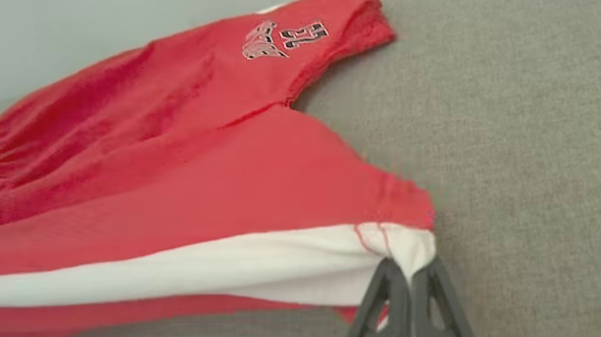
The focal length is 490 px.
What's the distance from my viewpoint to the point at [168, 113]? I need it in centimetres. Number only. 35.3
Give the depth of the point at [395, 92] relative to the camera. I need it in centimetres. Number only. 29.1
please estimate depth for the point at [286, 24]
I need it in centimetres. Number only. 36.0
